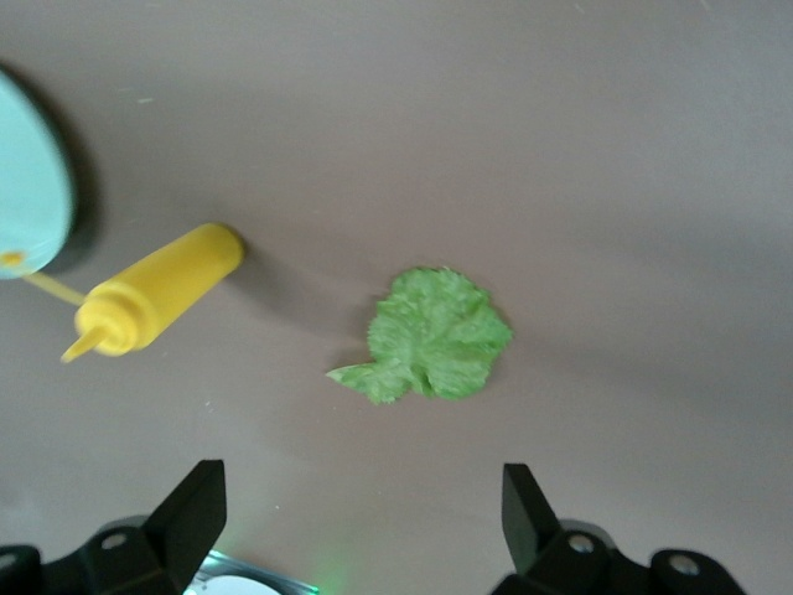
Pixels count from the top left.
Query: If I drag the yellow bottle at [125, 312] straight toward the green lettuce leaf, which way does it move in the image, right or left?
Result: right
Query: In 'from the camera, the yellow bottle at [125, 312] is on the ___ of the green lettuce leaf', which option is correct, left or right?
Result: left
